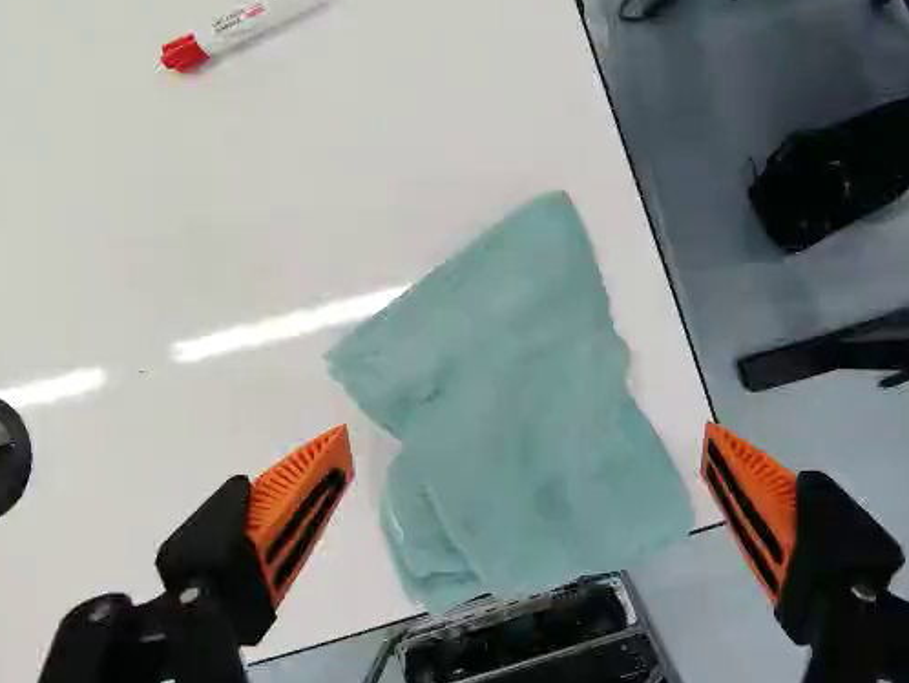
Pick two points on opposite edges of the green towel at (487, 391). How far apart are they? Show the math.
Physical size: about 21.5 cm
Edges: (439, 267), (562, 582)
Size in the image = sqrt((562 - 439)^2 + (582 - 267)^2) = 338 px
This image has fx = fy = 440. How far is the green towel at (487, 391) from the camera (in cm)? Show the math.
Depth = focal length * physical size / size in the image = 440 * 21.5 / 338 = 28.0 cm
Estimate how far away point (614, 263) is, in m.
0.298
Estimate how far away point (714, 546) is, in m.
1.045
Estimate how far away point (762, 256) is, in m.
1.095
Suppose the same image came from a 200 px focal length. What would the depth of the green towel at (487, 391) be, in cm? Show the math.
Depth = focal length * physical size / size in the image = 200 * 21.5 / 338 = 12.7 cm
